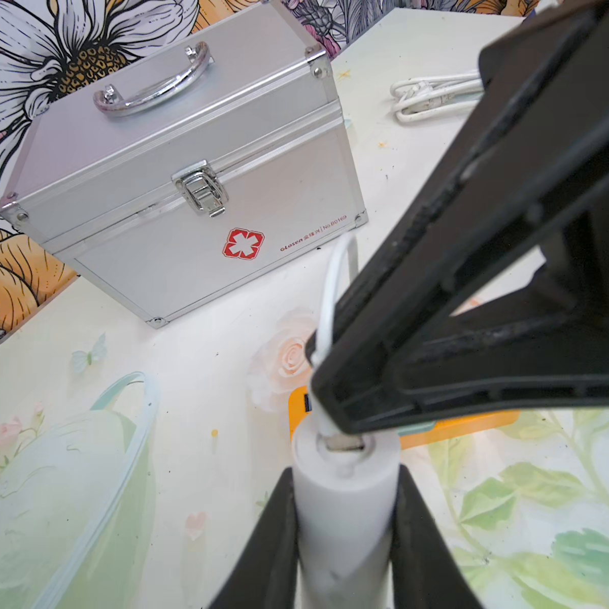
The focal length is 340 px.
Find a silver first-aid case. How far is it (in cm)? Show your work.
Pixel: (183, 176)
Opposite edges: (43, 246), (337, 97)
Size in pixels = √((337 - 43)² + (246 - 97)²) = 330 px
Physical size ≈ 24.7 cm
Depth = focal length · physical size / size in pixels = 340 · 24.7 / 330 = 25.4 cm
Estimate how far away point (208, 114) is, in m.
0.242
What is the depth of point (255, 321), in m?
0.339
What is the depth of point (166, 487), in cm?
27.5
